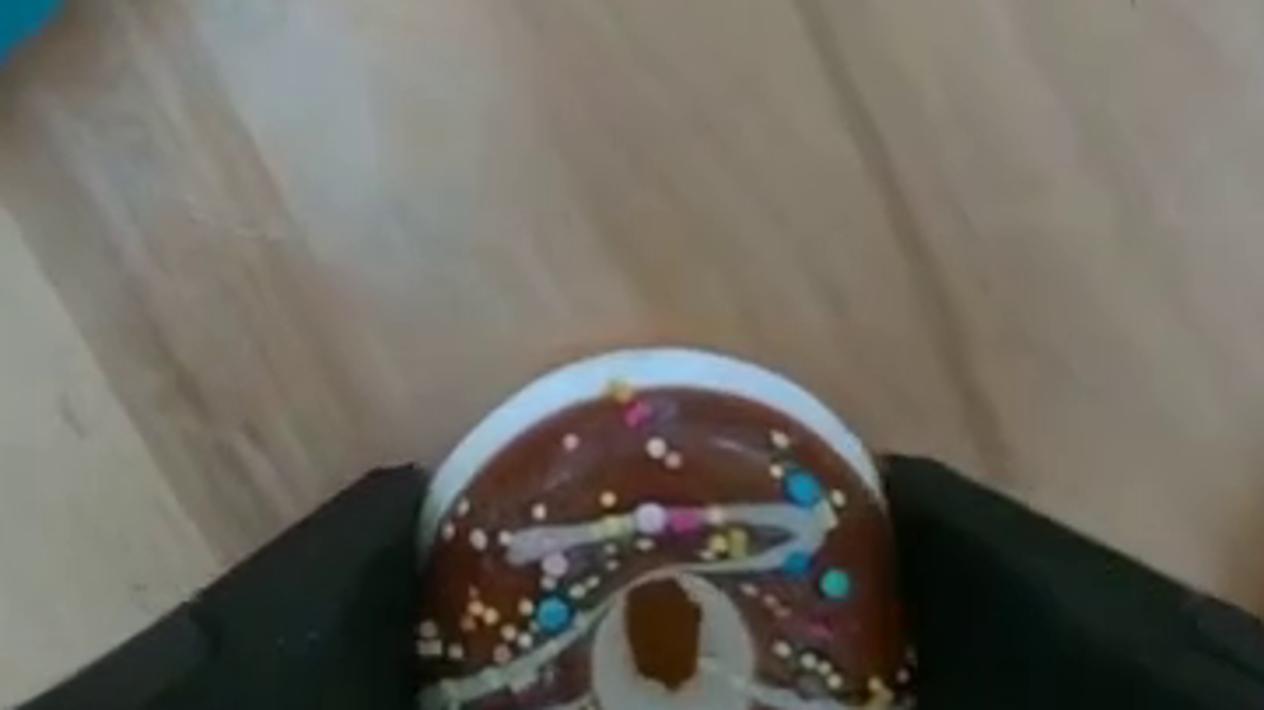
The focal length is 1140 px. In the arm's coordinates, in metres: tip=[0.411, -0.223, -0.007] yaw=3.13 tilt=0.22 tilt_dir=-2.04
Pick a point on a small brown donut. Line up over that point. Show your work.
Small brown donut: at (660, 645)
Going straight down, the gripper lands at: (638, 490)
Offset right in the picture: about -0.002 m
Offset up in the picture: about -0.006 m
Picture right, in the arm's axes = (cos(yaw), sin(yaw)) = (cos(3.13), sin(3.13)) = (-1.000, 0.012)
Picture up, in the arm's axes = (-sin(yaw), cos(yaw)) = (-0.012, -1.000)
Move = offset right * picture right + offset up * picture up = -0.002 * (-1.000, 0.012) + (-0.006) * (-0.012, -1.000) = (0.002, 0.006) m
New position = tip + move = (0.411, -0.223) + (0.002, 0.006) = (0.413, -0.217) m
Length of the move = sqrt(0.002^2 + 0.006^2) = 0.006 m
Already lined up (within 0.02 m)? 0.006 < 0.02, so yes
